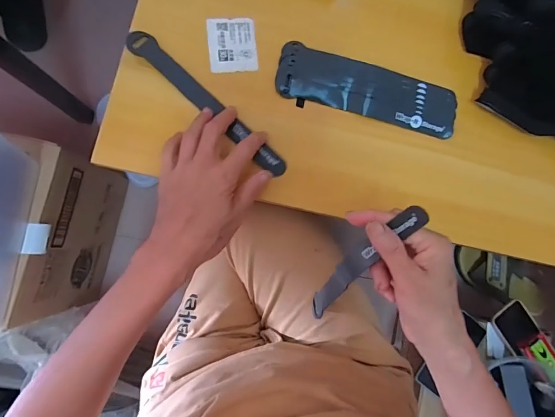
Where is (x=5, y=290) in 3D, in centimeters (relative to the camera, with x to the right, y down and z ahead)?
(-37.5, 11.4, 53.9)

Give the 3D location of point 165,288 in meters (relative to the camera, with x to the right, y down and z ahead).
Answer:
(-0.086, 0.062, 0.288)

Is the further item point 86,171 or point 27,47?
point 27,47

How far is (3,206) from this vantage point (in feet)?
1.62

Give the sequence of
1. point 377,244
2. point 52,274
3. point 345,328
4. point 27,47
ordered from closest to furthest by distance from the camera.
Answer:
point 377,244, point 345,328, point 52,274, point 27,47

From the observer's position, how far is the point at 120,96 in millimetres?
376

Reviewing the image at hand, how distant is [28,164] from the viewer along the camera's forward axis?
1.799ft

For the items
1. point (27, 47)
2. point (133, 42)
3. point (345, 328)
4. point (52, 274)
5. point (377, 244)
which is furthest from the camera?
point (27, 47)

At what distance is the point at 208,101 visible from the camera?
1.230ft

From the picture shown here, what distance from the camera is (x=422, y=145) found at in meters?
0.39

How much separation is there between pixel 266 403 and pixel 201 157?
234 millimetres

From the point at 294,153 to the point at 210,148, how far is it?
0.310ft

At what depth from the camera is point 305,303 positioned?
407 mm

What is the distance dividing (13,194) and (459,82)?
0.60 m

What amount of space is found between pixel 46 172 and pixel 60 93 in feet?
0.70

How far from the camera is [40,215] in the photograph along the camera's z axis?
0.58m

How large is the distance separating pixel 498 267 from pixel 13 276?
94.9cm

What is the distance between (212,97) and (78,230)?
0.45 m

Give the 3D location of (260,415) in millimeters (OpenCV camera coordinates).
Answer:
(-15, 189, 331)

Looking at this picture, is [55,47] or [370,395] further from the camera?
[55,47]

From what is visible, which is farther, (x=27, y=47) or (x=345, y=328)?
(x=27, y=47)

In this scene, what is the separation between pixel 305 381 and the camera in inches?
13.69

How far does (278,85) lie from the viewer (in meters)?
0.38
